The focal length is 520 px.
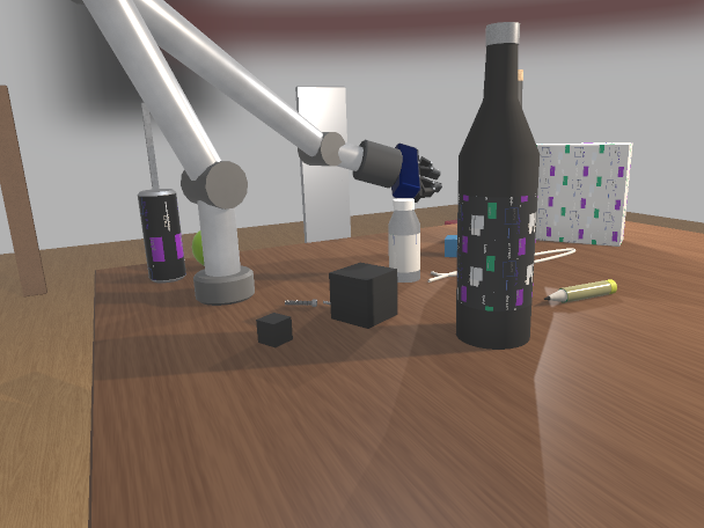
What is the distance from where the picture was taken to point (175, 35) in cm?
61.3

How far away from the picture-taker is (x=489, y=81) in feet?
1.561

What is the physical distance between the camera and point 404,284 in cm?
73.4

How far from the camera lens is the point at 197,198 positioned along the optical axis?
0.660 meters

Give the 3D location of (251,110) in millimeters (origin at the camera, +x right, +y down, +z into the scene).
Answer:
(-143, -221, 761)

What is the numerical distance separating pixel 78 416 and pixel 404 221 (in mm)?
1654

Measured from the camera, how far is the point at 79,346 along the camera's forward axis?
2.483 meters

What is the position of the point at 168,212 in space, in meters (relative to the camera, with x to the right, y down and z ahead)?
(-0.263, -0.074, 0.764)

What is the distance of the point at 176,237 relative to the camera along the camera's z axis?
2.562 ft

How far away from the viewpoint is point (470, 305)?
513mm

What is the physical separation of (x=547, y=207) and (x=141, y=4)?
2.355 ft

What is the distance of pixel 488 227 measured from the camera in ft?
1.587

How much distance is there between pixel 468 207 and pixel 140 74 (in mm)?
379

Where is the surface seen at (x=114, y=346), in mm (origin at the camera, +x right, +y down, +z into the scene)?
(-249, 87, 559)

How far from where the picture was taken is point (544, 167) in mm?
936

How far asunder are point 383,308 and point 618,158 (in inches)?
21.52

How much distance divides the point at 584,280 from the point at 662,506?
0.461m

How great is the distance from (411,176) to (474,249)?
1.530 ft
